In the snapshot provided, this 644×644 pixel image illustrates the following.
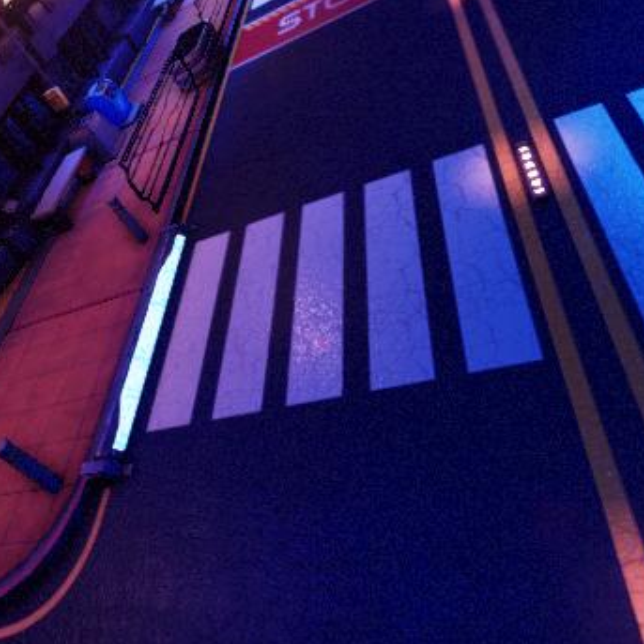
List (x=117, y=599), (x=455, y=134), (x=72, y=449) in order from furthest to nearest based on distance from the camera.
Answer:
(x=455, y=134), (x=72, y=449), (x=117, y=599)

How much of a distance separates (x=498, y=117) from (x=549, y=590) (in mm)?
6408

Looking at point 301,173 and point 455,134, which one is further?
point 301,173

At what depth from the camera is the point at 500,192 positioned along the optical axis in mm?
8073

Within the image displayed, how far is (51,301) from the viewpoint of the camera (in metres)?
10.9

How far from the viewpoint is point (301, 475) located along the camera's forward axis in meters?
6.60

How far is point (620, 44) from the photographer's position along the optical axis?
8.97 m

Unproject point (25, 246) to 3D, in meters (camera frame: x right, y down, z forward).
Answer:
(-6.59, -1.66, 12.33)

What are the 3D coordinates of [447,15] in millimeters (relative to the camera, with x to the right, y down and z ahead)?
(2353, -5933, 11689)

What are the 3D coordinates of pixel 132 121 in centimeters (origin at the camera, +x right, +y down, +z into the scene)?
(-505, -535, 1495)

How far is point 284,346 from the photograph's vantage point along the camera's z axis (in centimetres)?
789

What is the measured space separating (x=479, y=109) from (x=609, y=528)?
6.31 meters

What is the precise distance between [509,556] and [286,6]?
605 inches

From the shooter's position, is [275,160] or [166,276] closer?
[166,276]

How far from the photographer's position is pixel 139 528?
22.9 feet

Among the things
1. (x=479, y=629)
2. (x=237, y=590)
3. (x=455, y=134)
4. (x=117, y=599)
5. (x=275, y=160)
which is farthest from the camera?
(x=275, y=160)

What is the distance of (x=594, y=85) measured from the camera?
864 cm

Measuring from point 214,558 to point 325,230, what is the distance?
15.8ft

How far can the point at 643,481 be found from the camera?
539 centimetres

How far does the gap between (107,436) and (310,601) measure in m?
3.60

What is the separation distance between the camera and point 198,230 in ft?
34.8

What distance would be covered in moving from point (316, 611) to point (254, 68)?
12.5m

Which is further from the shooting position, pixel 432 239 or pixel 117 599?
pixel 432 239
